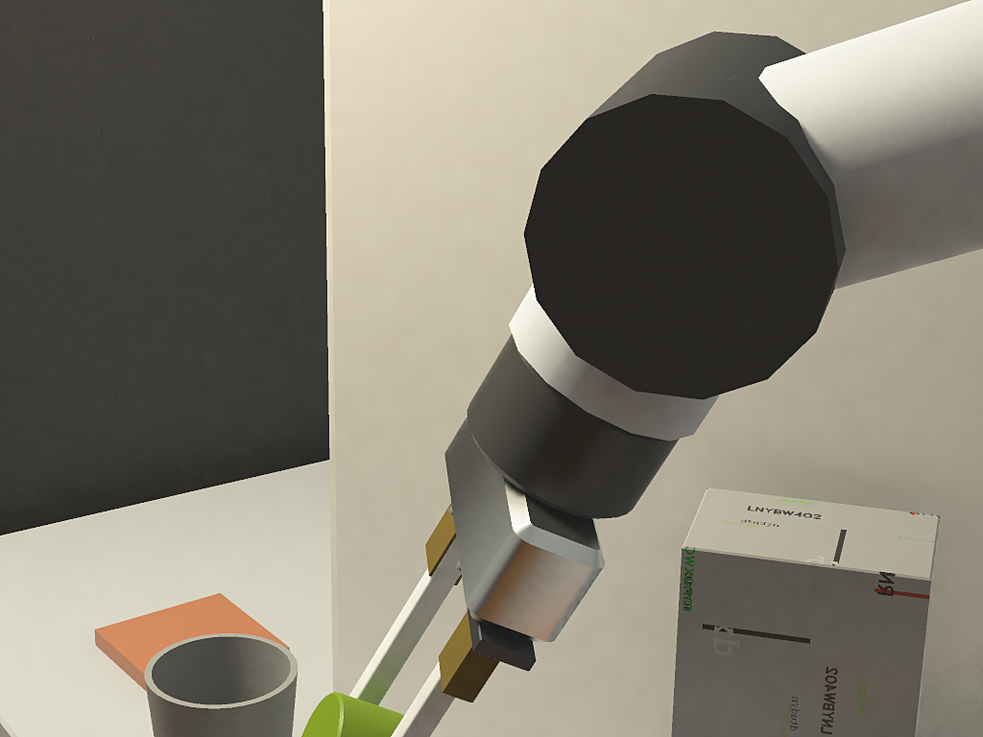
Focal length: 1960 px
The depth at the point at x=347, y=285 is 0.915 meters.
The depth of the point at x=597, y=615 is 0.925 meters.
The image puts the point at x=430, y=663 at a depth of 0.968 meters.
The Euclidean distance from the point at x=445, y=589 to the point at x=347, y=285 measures 0.211 meters.
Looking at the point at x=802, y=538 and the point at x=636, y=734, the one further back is the point at x=636, y=734.
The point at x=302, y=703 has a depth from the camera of 1.018 meters.
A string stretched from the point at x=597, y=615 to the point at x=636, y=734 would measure 0.063 meters.
